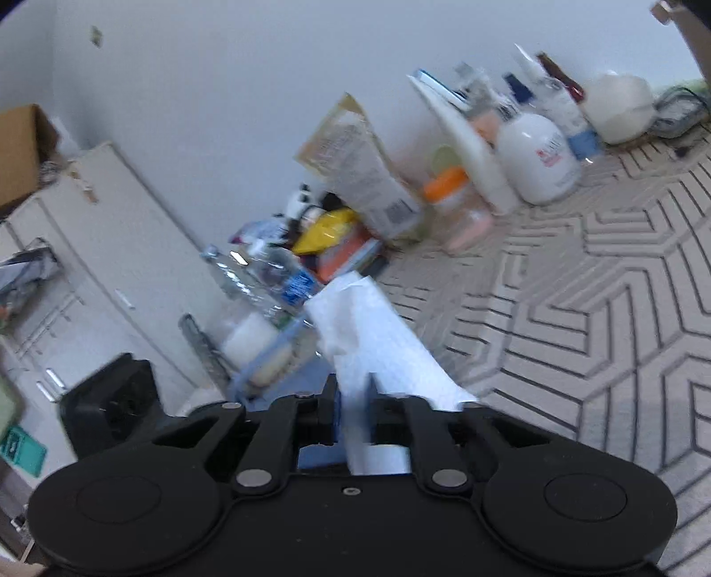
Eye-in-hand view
Comparing the surface at [551, 309] and the surface at [449, 426], the more distant object is the surface at [551, 309].
Looking through the camera, the surface at [426, 152] is about 48.8 centimetres away.
The segment joining the surface at [551, 309] and the surface at [166, 294] has a length of 118.6 centimetres.
